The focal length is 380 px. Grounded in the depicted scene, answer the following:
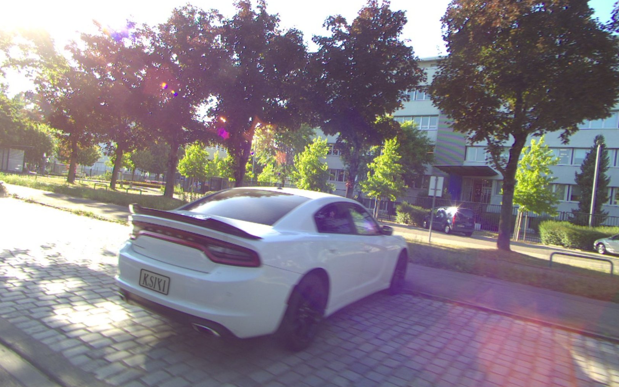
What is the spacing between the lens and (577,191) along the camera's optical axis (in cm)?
3907

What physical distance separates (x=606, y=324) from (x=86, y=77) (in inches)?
1232

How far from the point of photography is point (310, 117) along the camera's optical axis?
21054mm

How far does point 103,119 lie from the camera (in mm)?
27532

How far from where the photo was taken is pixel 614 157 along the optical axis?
37.5 metres

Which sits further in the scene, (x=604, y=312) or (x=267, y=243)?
(x=604, y=312)

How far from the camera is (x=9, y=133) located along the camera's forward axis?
43.5m

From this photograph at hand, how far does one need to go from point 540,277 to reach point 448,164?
3946 centimetres

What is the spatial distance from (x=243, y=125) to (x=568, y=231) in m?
21.5

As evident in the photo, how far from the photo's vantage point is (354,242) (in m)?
4.46

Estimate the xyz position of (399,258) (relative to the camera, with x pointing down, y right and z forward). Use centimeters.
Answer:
(104, 149, 623)

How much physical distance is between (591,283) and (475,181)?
43.9 metres

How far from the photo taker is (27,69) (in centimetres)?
1580

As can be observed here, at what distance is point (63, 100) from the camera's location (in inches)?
1168

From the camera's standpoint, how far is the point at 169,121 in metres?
22.4

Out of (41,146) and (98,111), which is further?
(41,146)

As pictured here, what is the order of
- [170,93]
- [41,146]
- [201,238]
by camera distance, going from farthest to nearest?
[41,146] > [170,93] > [201,238]

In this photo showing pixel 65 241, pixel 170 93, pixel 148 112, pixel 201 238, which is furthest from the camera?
pixel 148 112

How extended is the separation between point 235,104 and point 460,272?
12751 mm

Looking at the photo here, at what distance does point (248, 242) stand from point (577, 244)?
27429 millimetres

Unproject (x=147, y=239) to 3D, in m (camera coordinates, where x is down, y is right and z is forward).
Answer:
(0.39, -1.43, 3.33)

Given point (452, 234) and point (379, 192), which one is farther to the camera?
point (379, 192)

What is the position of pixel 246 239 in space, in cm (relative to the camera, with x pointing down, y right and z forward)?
(35, -50, 299)
